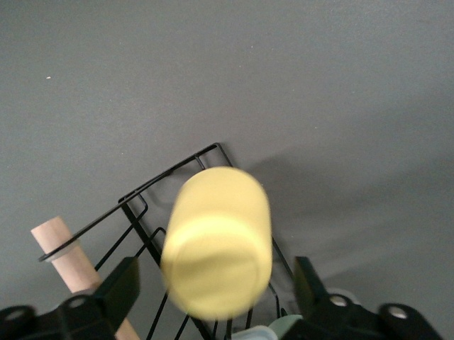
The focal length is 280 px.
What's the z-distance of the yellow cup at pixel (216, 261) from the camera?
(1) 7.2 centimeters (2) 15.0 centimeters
(2) 15.0 centimeters
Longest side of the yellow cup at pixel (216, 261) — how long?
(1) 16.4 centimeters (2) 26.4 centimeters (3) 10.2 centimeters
(3) 10.2 centimeters
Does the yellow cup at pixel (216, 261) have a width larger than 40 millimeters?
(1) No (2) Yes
(2) Yes
